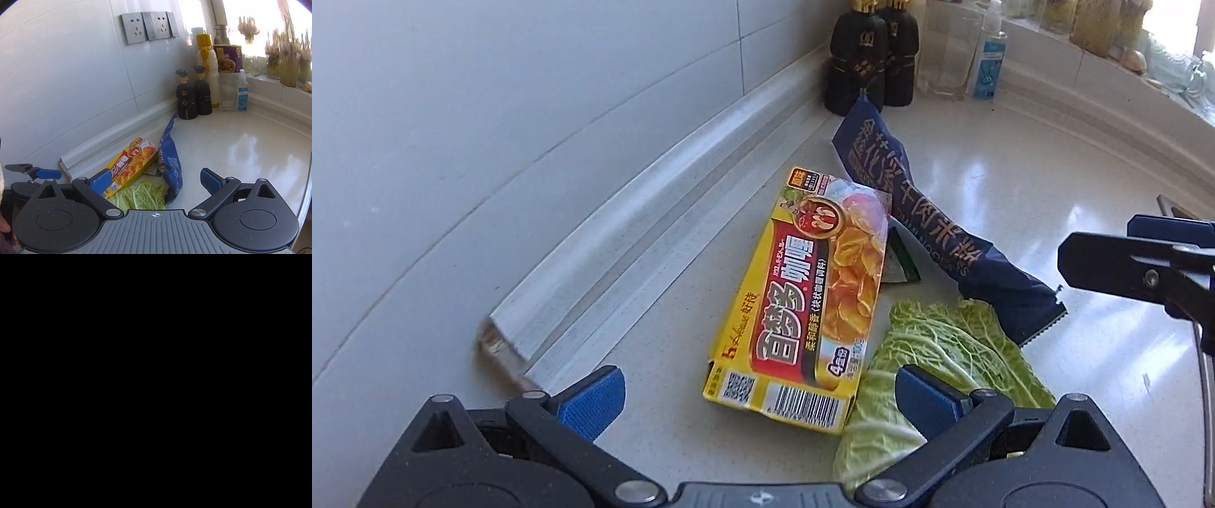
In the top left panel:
Tell me the distance from the camera to the sanitizer bottle at (243, 94).
Roughly 0.369 meters.

Compute the norm of the vector from the sanitizer bottle at (243, 94) to the sill at (265, 85).
Roughly 0.081 meters.

Depth estimate for the sill at (265, 85), please.
Roughly 0.330 meters.

What's the straight distance from the point at (282, 115) over to the yellow cap at (204, 40)?
Roughly 0.316 meters.

What distance separates the yellow cap at (204, 40) from the camera?
Roughly 0.346 meters.

Depth to the purple tub at (228, 58), please.
Roughly 0.394 meters.

